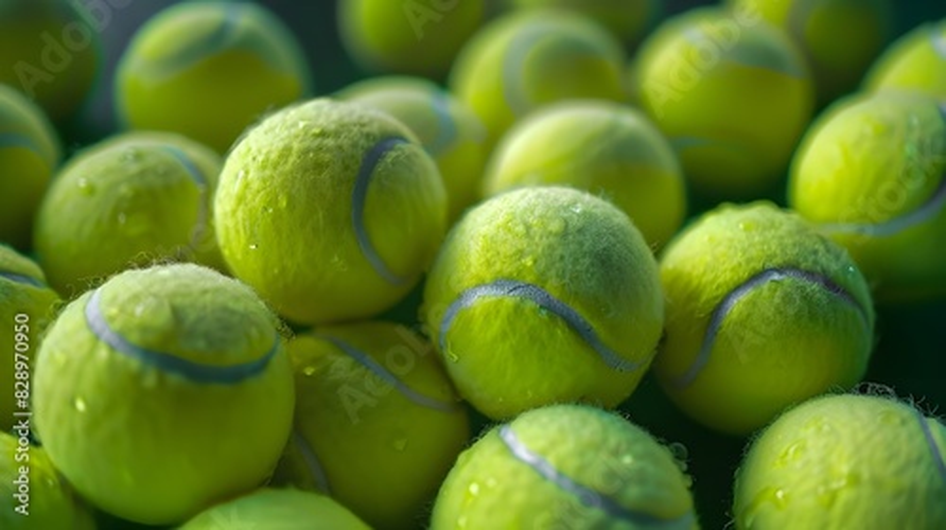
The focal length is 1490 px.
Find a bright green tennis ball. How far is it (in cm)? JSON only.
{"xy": [163, 392], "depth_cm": 37.4}
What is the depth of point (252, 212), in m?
0.426
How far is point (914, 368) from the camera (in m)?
0.520
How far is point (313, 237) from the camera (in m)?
0.422
